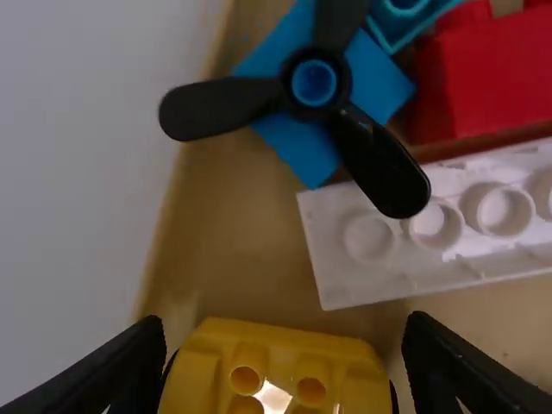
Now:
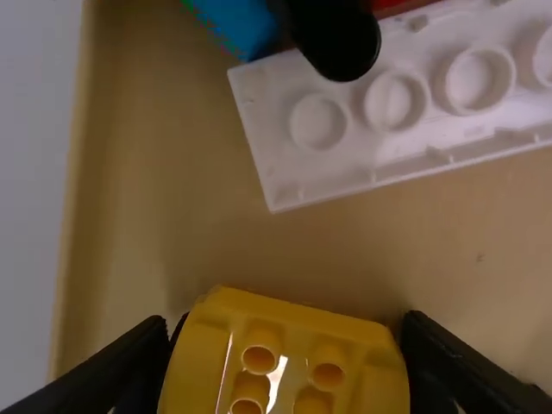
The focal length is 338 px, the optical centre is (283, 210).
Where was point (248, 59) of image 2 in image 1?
[314, 187]
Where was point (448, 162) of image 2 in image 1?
[480, 277]
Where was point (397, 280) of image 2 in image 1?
hidden
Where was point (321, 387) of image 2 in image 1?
moved
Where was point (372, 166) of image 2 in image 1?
[413, 275]
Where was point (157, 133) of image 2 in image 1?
[221, 231]
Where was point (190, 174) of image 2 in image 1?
[247, 267]
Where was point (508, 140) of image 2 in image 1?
[531, 259]
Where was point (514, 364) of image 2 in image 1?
out of view
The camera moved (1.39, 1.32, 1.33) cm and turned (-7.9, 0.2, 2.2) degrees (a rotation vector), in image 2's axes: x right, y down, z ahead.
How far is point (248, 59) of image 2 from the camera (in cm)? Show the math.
Match in image 1: (314, 187)
Lens distortion: small
With the camera's turn undone = (314, 187) rotated by (7.9, -0.2, -2.2) degrees = (312, 138)
Shift in y = 138 - 59 = 79 px
Pixels from centre = 138 - 210 = -72 px
Depth = (focal length * move down - pixels from centre * move ahead) / shift = (338 * 1.32 - (-72) * 1.33) / 79 = (446.16 - (-95.76)) / 79 = 541.92 / 79 = 6.9 cm
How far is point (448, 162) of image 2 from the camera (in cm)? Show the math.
Match in image 1: (480, 277)
Lens distortion: small
With the camera's turn undone = (480, 277) rotated by (7.9, -0.2, -2.2) degrees = (477, 222)
Shift in y = 222 - 162 = 60 px
Pixels from centre = 222 - 210 = 12 px
Depth = (focal length * move down - pixels from centre * move ahead) / shift = (338 * 1.32 - 12 * 1.33) / 60 = (446.16 - 15.96) / 60 = 430.2 / 60 = 7.2 cm
